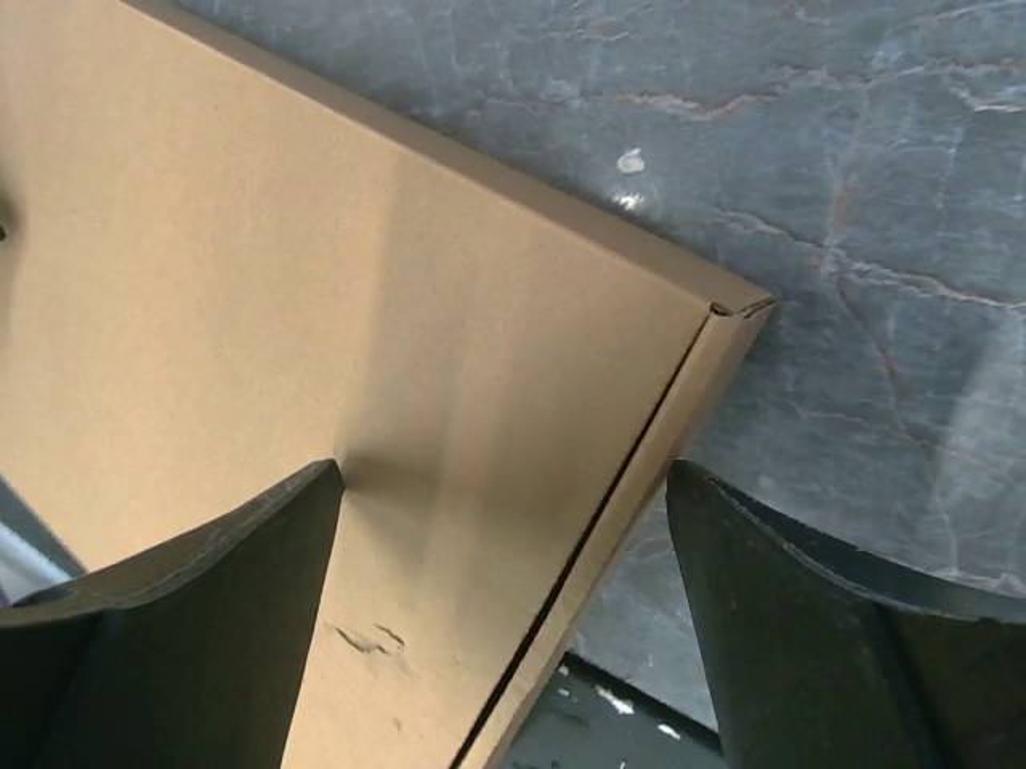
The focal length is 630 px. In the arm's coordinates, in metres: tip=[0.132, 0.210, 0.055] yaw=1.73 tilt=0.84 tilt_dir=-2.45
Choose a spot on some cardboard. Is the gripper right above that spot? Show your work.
Cardboard: pixel (265, 276)
Where the gripper would land: (502, 473)
Gap right in the image ≈ -0.057 m
Gap up in the image ≈ 0.047 m
Image right, in the arm's axes = (cos(yaw), sin(yaw)) = (cos(1.73), sin(1.73)) = (-0.159, 0.987)
Image up, in the arm's axes = (-sin(yaw), cos(yaw)) = (-0.987, -0.159)
Move = gap right × image right + gap up × image up = -0.057 × (-0.159, 0.987) + 0.047 × (-0.987, -0.159) = (-0.037, -0.064) m
New position = tip + move = (0.132, 0.210) + (-0.037, -0.064) = (0.095, 0.146) m
Length of the move = √((-0.037)² + (-0.064)²) = 0.074 m
Lined up (within 0.02 m)? 0.074 ≥ 0.02, so no
